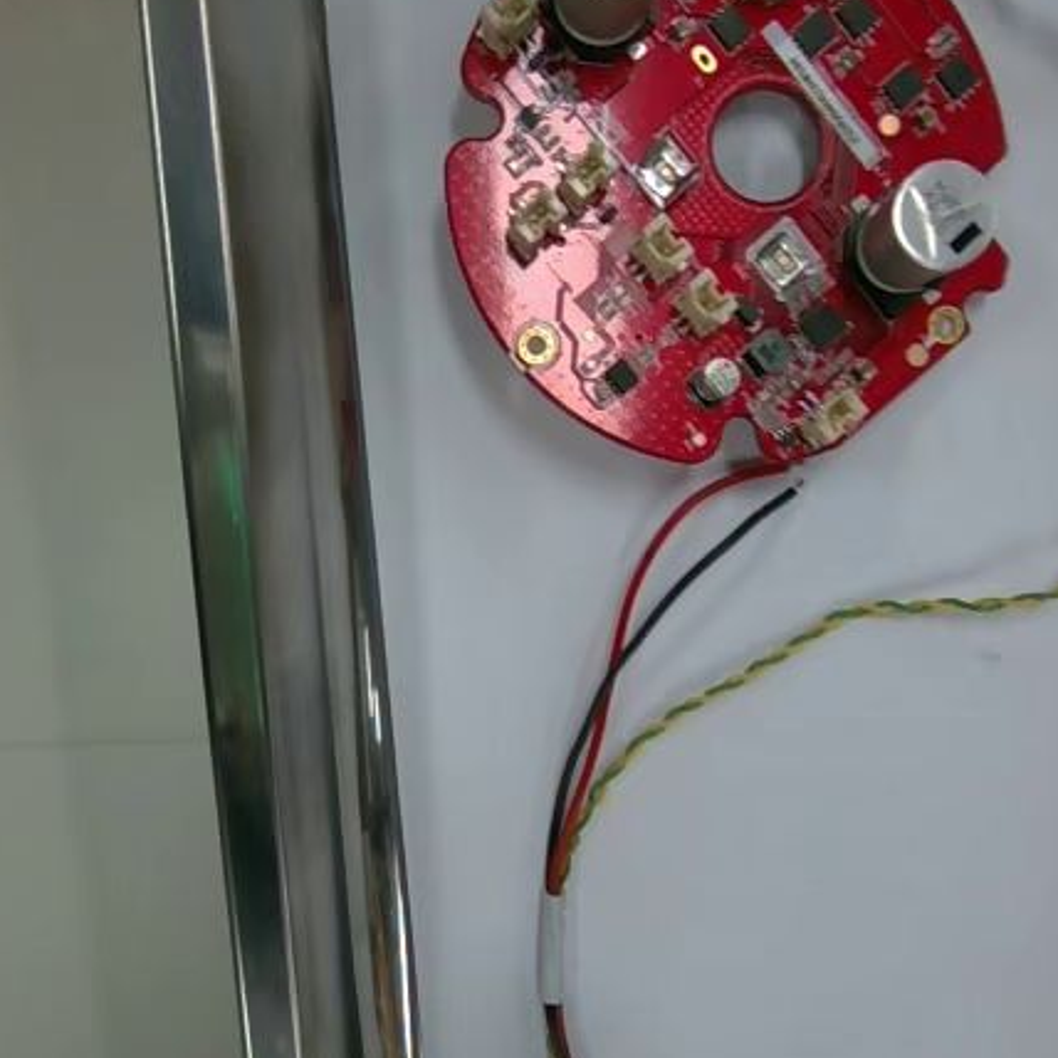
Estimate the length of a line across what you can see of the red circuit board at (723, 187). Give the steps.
Real span: about 9.0 cm
Endpoints: (511, 353), (954, 8)
Apparent span = sqrt((954 - 511)^2 + (353 - 8)^2) = 561 px
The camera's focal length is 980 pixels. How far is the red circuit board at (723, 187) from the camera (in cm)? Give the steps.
Distance = focal length * real span / apparent span = 980 * 9.0 / 561 = 15.7 cm
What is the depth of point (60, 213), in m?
0.181
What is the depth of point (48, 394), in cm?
18.9
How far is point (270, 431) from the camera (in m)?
0.161
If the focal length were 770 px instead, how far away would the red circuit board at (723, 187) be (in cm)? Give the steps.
Distance = focal length * real span / apparent span = 770 * 9.0 / 561 = 12.4 cm
